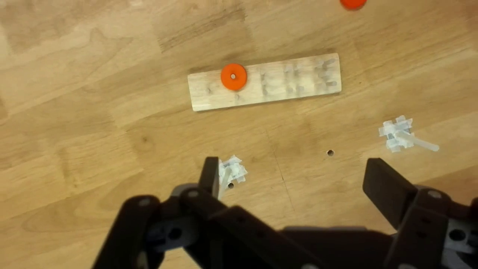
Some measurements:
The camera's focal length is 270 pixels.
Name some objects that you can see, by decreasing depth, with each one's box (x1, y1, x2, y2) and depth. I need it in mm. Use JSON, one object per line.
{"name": "white tape", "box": [219, 155, 248, 185], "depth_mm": 419}
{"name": "white plastic peg", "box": [394, 131, 440, 152], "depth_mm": 400}
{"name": "orange ring", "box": [221, 63, 247, 91], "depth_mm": 389}
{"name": "wooden block", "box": [188, 53, 341, 111], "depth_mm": 388}

